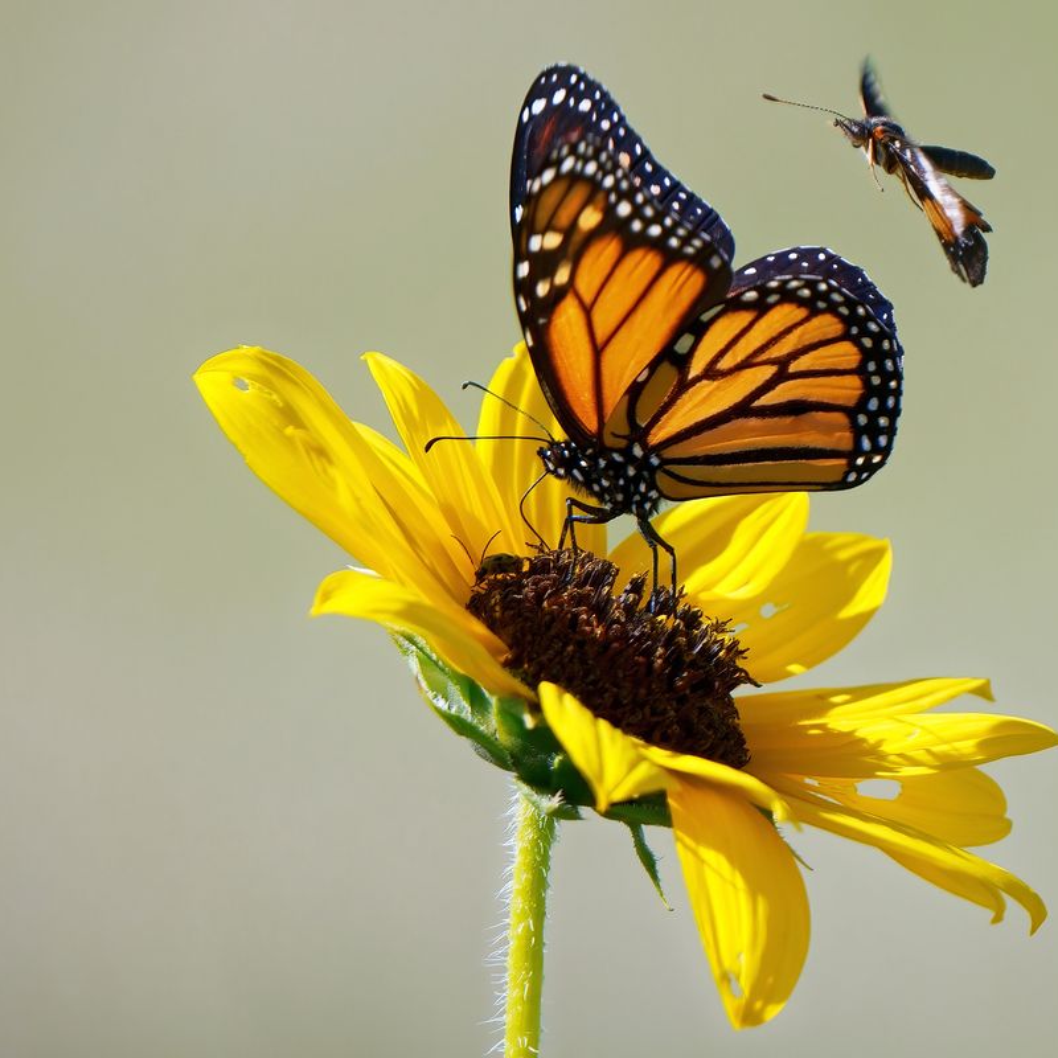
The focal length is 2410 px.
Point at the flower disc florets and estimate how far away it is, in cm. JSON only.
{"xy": [618, 650], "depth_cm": 28.5}
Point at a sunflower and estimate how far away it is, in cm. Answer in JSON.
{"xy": [639, 663], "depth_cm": 28.6}
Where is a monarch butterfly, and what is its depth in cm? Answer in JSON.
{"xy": [680, 332], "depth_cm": 30.2}
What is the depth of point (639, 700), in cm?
28.3
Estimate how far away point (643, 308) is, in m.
0.295
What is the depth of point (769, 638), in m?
0.320
